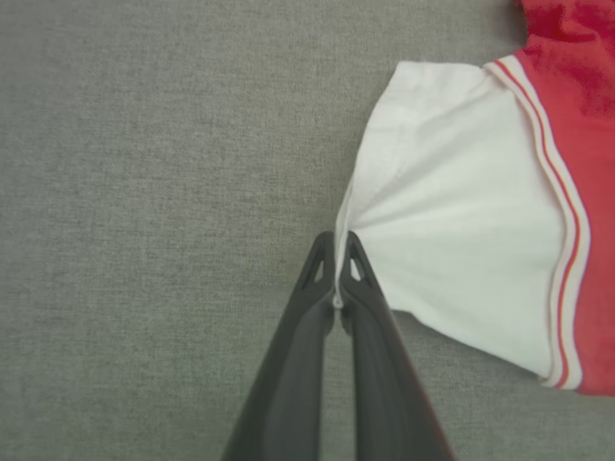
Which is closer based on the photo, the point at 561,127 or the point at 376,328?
the point at 376,328

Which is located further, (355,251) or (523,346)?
(523,346)

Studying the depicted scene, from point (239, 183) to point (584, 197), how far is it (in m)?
0.174

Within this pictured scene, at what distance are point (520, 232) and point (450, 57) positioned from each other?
101 mm

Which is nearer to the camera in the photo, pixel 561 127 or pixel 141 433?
pixel 141 433

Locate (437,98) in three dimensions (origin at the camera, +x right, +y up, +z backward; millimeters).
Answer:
(68, 70, -158)

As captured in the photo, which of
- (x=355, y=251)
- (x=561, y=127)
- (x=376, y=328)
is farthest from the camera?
(x=561, y=127)

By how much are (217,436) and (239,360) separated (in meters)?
0.032

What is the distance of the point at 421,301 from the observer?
14.1cm

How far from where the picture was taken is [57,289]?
0.138 metres

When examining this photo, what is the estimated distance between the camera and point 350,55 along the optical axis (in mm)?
160

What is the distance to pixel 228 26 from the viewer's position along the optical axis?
0.531 ft

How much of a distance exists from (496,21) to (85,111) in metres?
0.227

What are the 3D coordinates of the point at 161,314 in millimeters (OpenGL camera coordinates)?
(-63, -36, -138)

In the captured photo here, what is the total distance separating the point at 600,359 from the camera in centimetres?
14.0

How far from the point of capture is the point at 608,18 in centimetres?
15.4

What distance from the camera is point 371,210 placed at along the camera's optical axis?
0.141m

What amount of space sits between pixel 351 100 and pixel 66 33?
0.151m

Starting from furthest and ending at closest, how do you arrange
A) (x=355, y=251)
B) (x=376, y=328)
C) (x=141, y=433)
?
(x=141, y=433)
(x=355, y=251)
(x=376, y=328)

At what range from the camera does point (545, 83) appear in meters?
0.158

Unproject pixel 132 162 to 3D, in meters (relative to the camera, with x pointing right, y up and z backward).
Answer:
(-0.081, 0.032, -0.147)

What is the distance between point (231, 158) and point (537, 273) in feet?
0.516

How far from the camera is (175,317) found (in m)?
0.138
